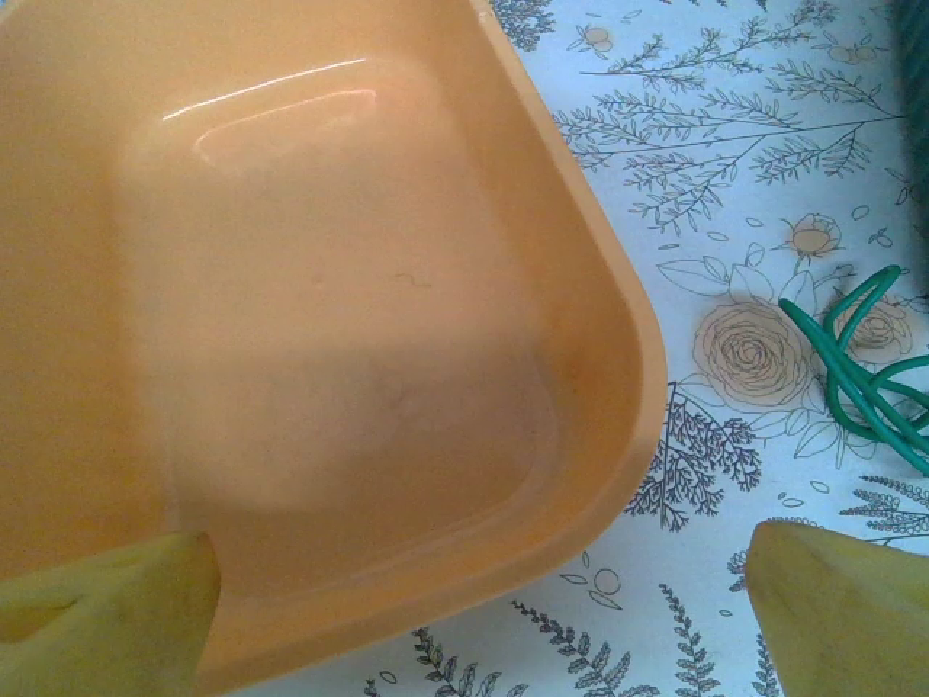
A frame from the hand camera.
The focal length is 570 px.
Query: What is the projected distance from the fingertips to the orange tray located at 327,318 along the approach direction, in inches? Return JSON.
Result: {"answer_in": 4.6}
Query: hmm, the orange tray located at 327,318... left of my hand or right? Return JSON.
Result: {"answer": "left"}
